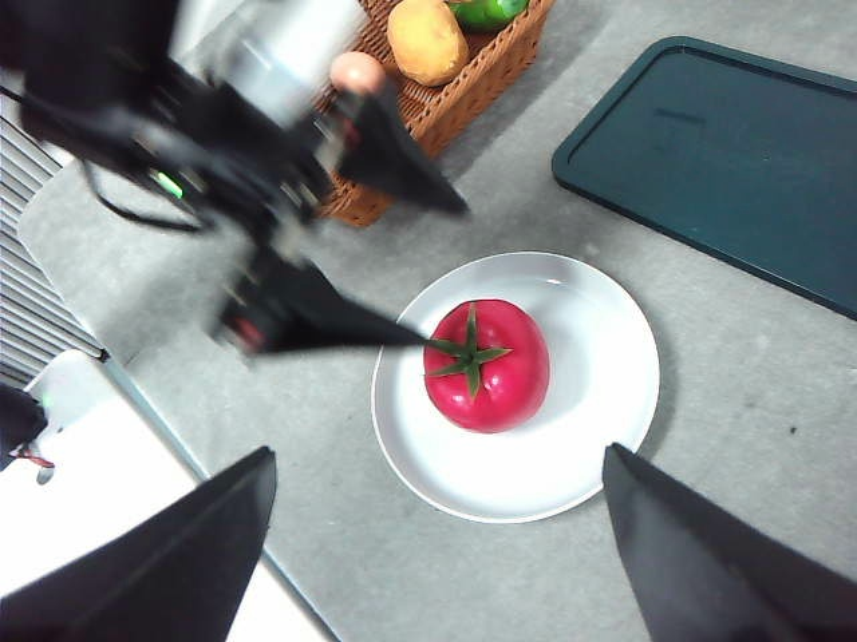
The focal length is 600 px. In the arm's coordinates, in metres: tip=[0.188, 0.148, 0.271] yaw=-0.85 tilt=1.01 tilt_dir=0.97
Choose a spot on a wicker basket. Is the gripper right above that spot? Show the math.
Wicker basket: pixel (435, 113)
Going straight down, the gripper lands at: (605, 626)
Offset right in the image ~ -0.067 m
Offset up in the image ~ 0.339 m
Image right, in the arm's axes = (cos(yaw), sin(yaw)) = (cos(-0.85), sin(-0.85)) = (0.660, -0.751)
Image up, in the arm's axes = (-sin(yaw), cos(yaw)) = (0.751, 0.660)
Move = offset right * image right + offset up * image up = -0.067 * (0.660, -0.751) + 0.339 * (0.751, 0.660) = (0.210, 0.274) m
Goal = tip + move = (0.188, 0.148) + (0.210, 0.274) = (0.398, 0.422) m
Distance to move = sqrt(0.210**2 + 0.274**2) = 0.345 m
Lined up (within 0.02 m)? 0.345 >= 0.02, so no
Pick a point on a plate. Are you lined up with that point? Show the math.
Plate: pixel (525, 474)
Going straight down, the gripper lands at: (605, 626)
Offset right in the image ~ -0.035 m
Offset up in the image ~ 0.081 m
Image right, in the arm's axes = (cos(yaw), sin(yaw)) = (cos(-0.85), sin(-0.85)) = (0.660, -0.751)
Image up, in the arm's axes = (-sin(yaw), cos(yaw)) = (0.751, 0.660)
Move = offset right * image right + offset up * image up = -0.035 * (0.660, -0.751) + 0.081 * (0.751, 0.660) = (0.038, 0.080) m
Goal = tip + move = (0.188, 0.148) + (0.038, 0.080) = (0.226, 0.228) m
Distance to move = sqrt(0.038**2 + 0.080**2) = 0.089 m
Lined up (within 0.02 m)? 0.089 >= 0.02, so no
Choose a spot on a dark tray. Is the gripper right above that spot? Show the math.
Dark tray: pixel (718, 146)
Going straight down, the gripper lands at: (605, 626)
Offset right in the image ~ 0.122 m
Offset up in the image ~ 0.298 m
Image right, in the arm's axes = (cos(yaw), sin(yaw)) = (cos(-0.85), sin(-0.85)) = (0.660, -0.751)
Image up, in the arm's axes = (-sin(yaw), cos(yaw)) = (0.751, 0.660)
Move = offset right * image right + offset up * image up = 0.122 * (0.660, -0.751) + 0.298 * (0.751, 0.660) = (0.304, 0.105) m
Goal = tip + move = (0.188, 0.148) + (0.304, 0.105) = (0.492, 0.253) m
Distance to move = sqrt(0.304**2 + 0.105**2) = 0.322 m
Lined up (within 0.02 m)? 0.322 >= 0.02, so no
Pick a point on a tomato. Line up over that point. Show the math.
Tomato: pixel (486, 361)
Going straight down, the gripper lands at: (605, 626)
Offset right in the image ~ -0.039 m
Offset up in the image ~ 0.126 m
Image right, in the arm's axes = (cos(yaw), sin(yaw)) = (cos(-0.85), sin(-0.85)) = (0.660, -0.751)
Image up, in the arm's axes = (-sin(yaw), cos(yaw)) = (0.751, 0.660)
Move = offset right * image right + offset up * image up = -0.039 * (0.660, -0.751) + 0.126 * (0.751, 0.660) = (0.069, 0.112) m
Goal = tip + move = (0.188, 0.148) + (0.069, 0.112) = (0.257, 0.260) m
Distance to move = sqrt(0.069**2 + 0.112**2) = 0.132 m
Lined up already (within 0.02 m)? 0.132 >= 0.02, so no
